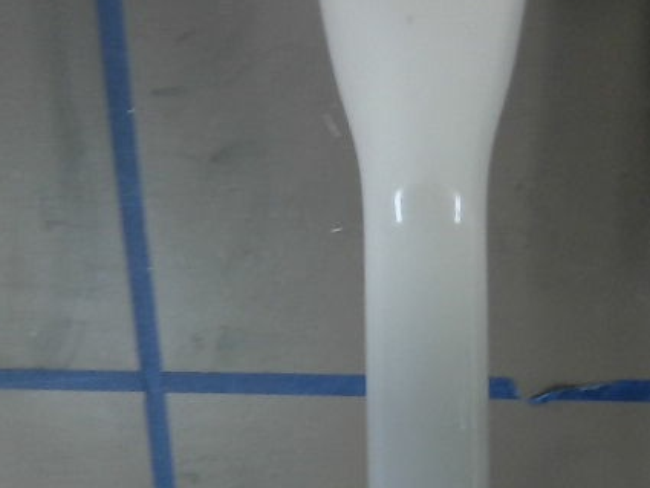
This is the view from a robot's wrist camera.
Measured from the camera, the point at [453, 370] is 0.125 meters away.
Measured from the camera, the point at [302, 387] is 0.297 meters away.
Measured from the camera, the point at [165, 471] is 0.318 meters away.
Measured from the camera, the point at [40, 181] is 0.291 meters away.
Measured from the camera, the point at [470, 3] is 0.120 meters away.
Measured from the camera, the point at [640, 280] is 0.264 meters away.
